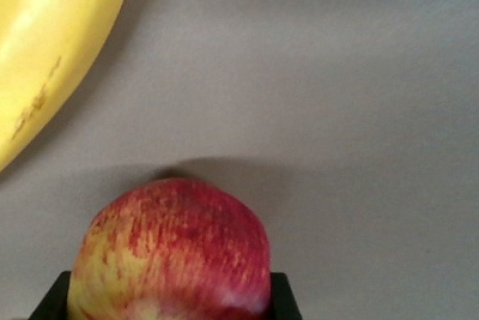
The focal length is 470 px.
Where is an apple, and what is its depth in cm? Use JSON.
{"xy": [169, 294], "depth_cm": 12.3}
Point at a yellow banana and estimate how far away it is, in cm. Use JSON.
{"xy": [42, 28], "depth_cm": 13.3}
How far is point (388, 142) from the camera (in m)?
0.174
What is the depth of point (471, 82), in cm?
16.5
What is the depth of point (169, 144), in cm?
18.1
